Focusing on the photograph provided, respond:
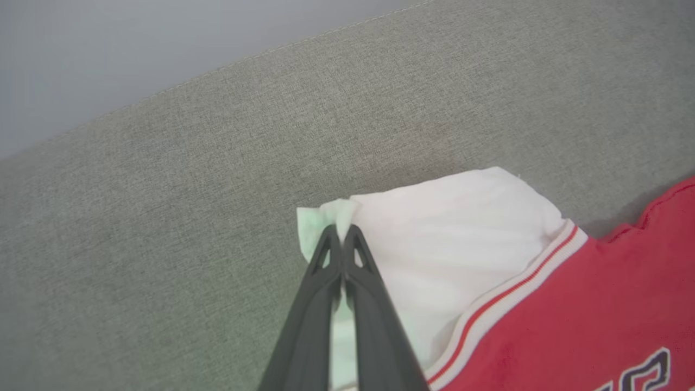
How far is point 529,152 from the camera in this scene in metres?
0.166

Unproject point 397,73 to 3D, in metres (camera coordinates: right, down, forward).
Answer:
(0.035, -0.077, 0.175)

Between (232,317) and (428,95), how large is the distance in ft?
0.573

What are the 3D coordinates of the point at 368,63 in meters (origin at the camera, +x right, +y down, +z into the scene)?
(0.015, -0.084, 0.177)

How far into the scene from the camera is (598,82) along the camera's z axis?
0.603 feet

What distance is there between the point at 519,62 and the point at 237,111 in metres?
0.197

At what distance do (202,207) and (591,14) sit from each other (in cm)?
32.7

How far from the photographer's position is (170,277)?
0.142m

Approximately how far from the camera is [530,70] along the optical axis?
182 mm

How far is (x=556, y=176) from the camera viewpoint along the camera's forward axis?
16.4 cm

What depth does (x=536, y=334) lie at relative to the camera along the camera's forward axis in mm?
143

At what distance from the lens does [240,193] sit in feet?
0.497

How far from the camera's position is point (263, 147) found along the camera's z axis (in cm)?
15.8

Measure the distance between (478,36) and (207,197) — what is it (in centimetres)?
21.4

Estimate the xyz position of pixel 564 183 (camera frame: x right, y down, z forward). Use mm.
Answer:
(139, -3, 163)

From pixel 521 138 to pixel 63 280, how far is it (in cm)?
28.6

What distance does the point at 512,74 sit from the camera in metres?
0.180

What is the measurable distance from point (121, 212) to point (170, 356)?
8.4 cm
